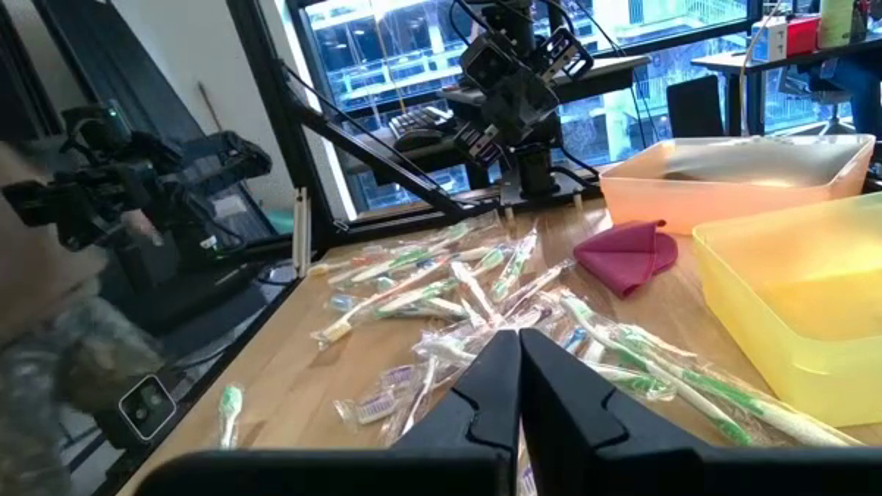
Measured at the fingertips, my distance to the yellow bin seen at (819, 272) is 413 mm.
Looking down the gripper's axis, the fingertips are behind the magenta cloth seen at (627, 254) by 386 mm.
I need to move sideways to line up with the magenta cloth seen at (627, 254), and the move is 148 mm right.
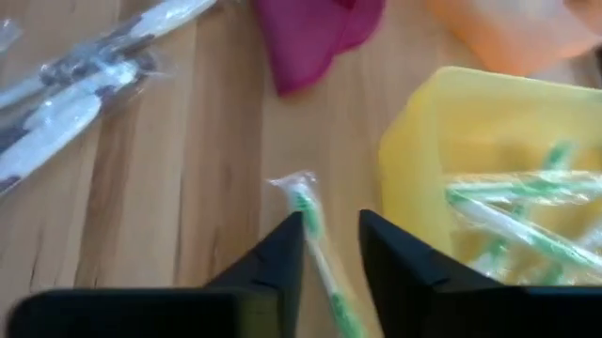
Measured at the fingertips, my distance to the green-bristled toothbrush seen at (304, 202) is 60 mm.
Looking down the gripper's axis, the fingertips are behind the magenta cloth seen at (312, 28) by 124 mm.
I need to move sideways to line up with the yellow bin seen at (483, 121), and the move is 105 mm right.
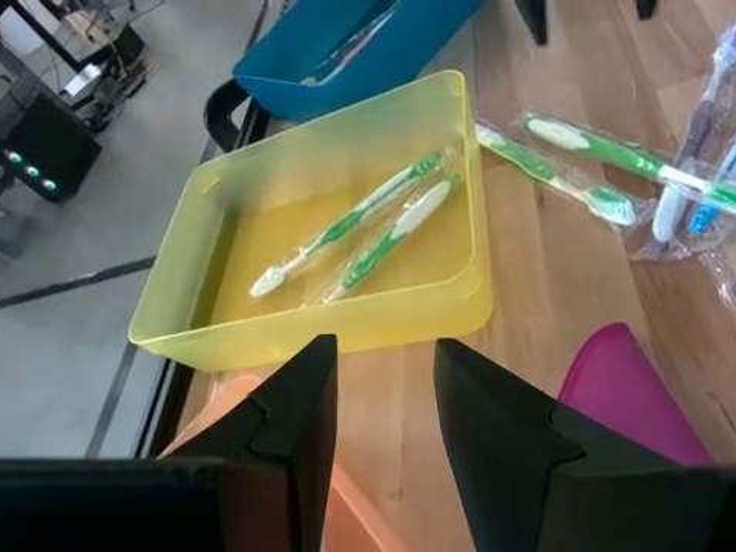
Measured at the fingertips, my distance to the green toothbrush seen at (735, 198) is 232 mm.
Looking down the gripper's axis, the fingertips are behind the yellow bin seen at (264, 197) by 371 mm.
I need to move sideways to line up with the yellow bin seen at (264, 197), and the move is 90 mm left.
